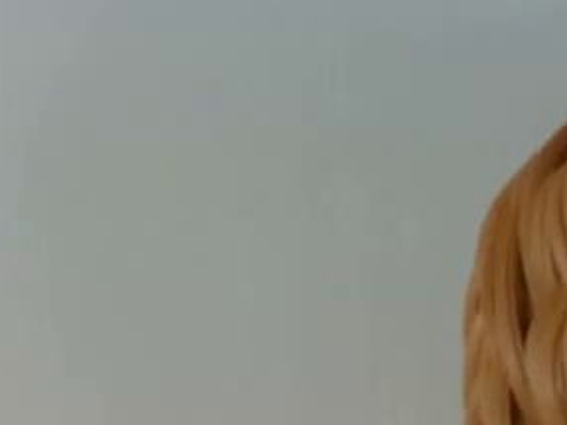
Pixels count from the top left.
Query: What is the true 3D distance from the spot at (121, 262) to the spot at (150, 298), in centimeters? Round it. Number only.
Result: 1
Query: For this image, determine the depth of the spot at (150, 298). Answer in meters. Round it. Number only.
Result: 0.24
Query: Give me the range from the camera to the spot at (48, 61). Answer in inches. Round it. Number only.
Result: 10
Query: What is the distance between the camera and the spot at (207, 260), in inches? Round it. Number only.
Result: 10
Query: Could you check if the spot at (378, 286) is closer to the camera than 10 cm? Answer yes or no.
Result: No
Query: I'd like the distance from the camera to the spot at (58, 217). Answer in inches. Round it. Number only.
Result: 10
